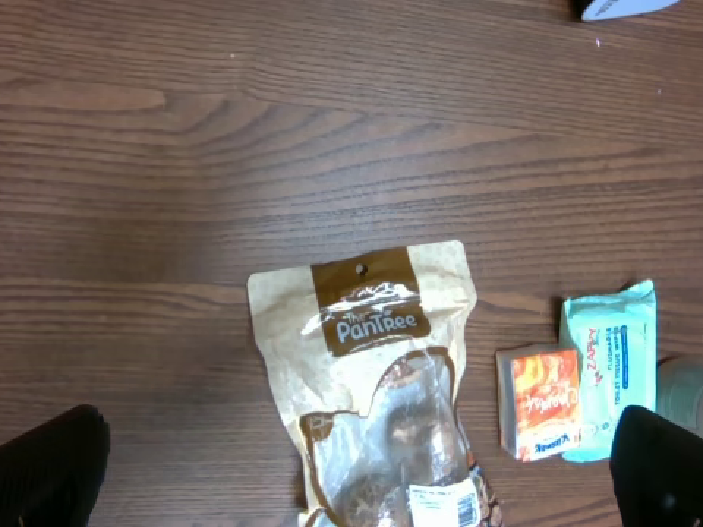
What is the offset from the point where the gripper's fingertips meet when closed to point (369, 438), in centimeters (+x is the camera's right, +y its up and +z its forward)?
(1.3, -8.5, 22.7)

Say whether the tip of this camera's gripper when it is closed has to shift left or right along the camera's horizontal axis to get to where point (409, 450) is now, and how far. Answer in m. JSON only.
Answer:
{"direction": "right", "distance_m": 0.040}

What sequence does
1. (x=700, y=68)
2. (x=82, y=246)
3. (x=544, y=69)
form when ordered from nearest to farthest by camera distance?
(x=82, y=246) < (x=544, y=69) < (x=700, y=68)

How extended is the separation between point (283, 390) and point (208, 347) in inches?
2.23

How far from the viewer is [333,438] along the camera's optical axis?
0.321 meters

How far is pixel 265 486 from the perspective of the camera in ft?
1.067

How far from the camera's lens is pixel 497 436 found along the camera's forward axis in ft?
1.174

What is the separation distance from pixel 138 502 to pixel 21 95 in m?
0.267

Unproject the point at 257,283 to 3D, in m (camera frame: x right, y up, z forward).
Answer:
(-0.062, -0.013, 0.315)

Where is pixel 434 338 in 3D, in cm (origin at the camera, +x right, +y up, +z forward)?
(5.4, -5.0, 31.4)

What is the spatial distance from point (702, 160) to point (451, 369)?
0.889 ft

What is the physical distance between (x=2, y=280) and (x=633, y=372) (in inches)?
17.10

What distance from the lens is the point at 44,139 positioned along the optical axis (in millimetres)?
289

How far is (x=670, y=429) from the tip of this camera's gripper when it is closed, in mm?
57

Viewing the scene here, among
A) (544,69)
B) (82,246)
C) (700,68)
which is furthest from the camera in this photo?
(700,68)

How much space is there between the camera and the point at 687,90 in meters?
0.378

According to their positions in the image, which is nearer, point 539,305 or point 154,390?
point 154,390

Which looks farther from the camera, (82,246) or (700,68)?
(700,68)

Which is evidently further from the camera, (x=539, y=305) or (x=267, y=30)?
(x=539, y=305)

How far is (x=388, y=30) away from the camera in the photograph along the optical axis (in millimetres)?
329

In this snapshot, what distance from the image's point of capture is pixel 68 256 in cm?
29.4

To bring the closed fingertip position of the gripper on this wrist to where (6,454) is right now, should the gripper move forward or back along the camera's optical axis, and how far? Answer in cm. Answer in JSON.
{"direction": "back", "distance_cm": 2.5}

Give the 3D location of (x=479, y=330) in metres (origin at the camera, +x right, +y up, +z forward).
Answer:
(0.094, -0.049, 0.351)

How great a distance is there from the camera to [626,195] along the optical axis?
1.215 ft

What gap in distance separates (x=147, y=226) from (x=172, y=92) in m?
0.086

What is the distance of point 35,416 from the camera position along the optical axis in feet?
0.967

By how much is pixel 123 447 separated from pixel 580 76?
41.7 centimetres
